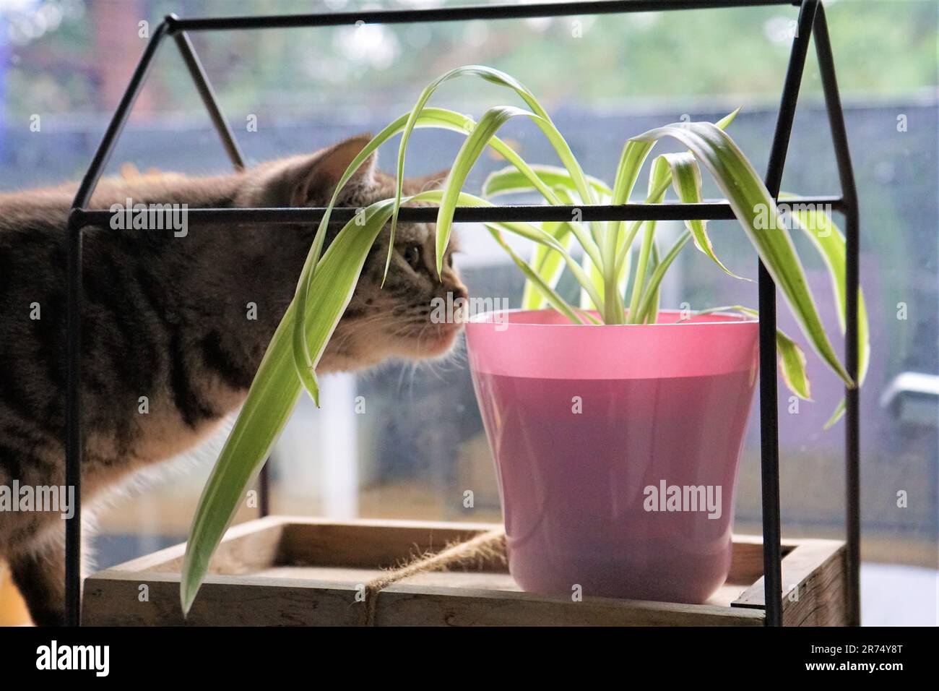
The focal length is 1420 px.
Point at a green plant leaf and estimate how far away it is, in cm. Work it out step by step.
Location: (275, 395)
Edge pixels: (182, 606), (376, 203)
Span in the image = √((376 − 182)² + (606 − 203)²) = 447 px
Physical span ≈ 17.4 cm
Distance = focal length × physical span ÷ span in the image = 1420 × 17.4 ÷ 447 = 55.3 cm
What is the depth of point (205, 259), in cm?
72.4
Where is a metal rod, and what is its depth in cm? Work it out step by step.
Location: (487, 213)
Edge pixels: (87, 219), (836, 208)
Span in the image = √((836 − 87)² + (219 − 208)²) = 749 px
Physical span ≈ 30.3 cm
Distance = focal length × physical span ÷ span in the image = 1420 × 30.3 ÷ 749 = 57.4 cm
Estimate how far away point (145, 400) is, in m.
0.702
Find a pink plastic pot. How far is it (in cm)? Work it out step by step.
Location: (616, 449)
Edge pixels: (557, 313), (667, 598)
Span in the image = √((667 − 557)² + (598 − 313)²) = 305 px
Physical span ≈ 13.2 cm
Distance = focal length × physical span ÷ span in the image = 1420 × 13.2 ÷ 305 = 61.5 cm
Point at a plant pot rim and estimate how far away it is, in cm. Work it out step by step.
Location: (565, 324)
Edge pixels: (469, 319), (757, 322)
Span in the image = √((757 − 469)² + (322 − 319)²) = 288 px
Physical span ≈ 13.7 cm
Distance = focal length × physical span ÷ span in the image = 1420 × 13.7 ÷ 288 = 67.5 cm
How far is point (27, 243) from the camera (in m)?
0.712
